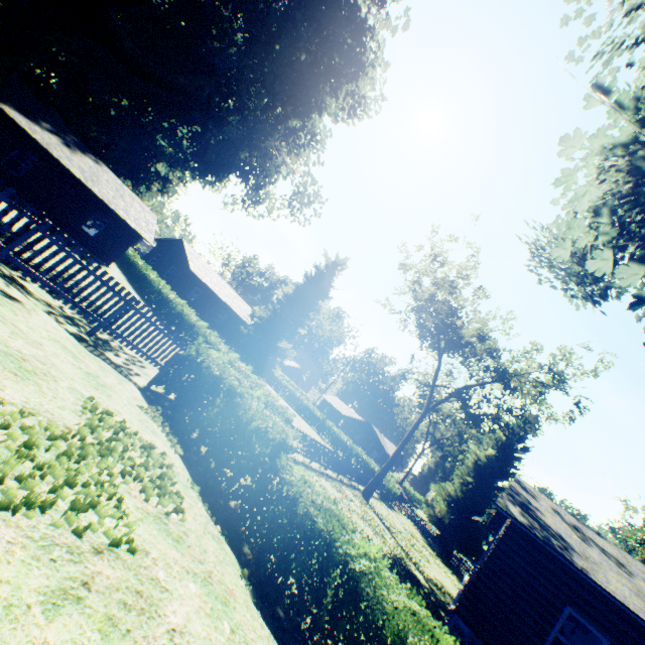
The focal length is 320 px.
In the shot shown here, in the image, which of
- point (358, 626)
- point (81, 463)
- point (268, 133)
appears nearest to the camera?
point (81, 463)

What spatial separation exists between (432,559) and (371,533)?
1224 cm

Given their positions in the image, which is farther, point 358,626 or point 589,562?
point 589,562

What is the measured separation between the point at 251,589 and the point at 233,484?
2312 millimetres

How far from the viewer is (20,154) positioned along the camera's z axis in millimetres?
26953

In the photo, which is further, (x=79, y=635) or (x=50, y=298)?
(x=50, y=298)

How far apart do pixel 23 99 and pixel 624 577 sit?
38353 mm

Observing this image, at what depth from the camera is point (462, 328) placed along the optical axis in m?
25.6

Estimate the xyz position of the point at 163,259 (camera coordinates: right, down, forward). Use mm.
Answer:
(-19257, -7642, 39125)

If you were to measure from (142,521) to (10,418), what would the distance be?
136 cm

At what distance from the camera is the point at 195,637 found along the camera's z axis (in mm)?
2139

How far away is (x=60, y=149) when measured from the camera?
2133 centimetres

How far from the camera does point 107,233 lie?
2402 centimetres

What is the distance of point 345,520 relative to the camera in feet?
21.4

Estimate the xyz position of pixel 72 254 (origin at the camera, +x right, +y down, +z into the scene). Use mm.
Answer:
(-5754, -1563, 7410)

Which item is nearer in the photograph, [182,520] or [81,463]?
[81,463]

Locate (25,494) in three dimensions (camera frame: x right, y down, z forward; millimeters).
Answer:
(-1824, 1056, 1981)

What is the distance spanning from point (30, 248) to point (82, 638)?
7987 mm

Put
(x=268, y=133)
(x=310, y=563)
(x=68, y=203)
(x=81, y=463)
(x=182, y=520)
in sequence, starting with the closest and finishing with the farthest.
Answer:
(x=81, y=463), (x=182, y=520), (x=310, y=563), (x=268, y=133), (x=68, y=203)

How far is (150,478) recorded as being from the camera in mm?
3734

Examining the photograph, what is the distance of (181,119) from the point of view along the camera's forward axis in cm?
2025

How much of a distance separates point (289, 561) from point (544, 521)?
33.4 ft

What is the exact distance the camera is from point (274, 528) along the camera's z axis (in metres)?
6.14
